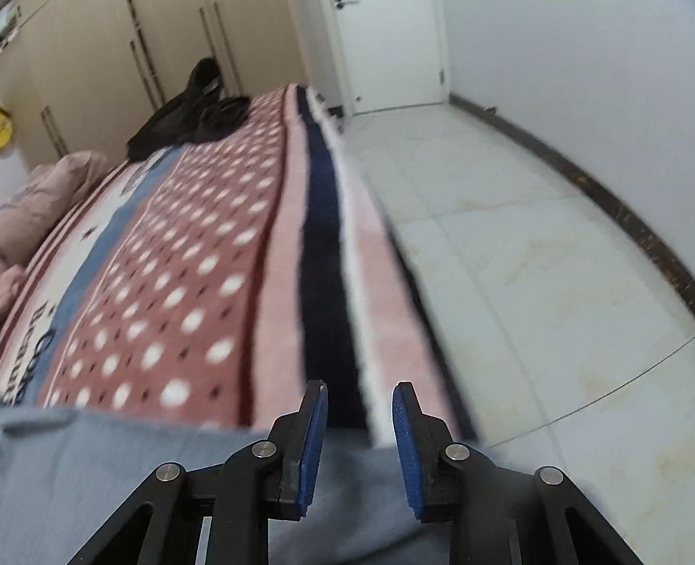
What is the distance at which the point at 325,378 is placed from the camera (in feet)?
0.541

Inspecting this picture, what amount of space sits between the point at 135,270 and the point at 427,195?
1.144 meters

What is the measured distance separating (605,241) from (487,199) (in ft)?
1.666

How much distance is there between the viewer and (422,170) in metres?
1.408

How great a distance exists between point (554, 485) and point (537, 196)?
4.539 ft

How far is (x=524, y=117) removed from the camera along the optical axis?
1423 mm

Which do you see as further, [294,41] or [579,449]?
[294,41]

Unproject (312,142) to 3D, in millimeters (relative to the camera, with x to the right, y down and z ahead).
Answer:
(-55, -218, 458)

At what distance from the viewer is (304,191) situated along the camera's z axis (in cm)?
32.7

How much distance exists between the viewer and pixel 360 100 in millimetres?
2205

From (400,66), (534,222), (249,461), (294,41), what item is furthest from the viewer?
(400,66)

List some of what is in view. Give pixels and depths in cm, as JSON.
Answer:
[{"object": "white tiled floor", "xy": [544, 248], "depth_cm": 91.9}, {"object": "pants", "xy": [121, 465], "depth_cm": 12.5}]

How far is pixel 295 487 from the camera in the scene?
0.210 ft

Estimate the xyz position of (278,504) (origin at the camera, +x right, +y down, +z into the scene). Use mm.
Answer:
(-17, 52, 60)

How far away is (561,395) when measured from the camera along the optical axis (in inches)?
22.74

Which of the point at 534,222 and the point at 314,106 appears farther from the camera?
the point at 534,222

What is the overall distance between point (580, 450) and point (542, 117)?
1.558 metres

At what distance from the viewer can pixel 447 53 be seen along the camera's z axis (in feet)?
6.368
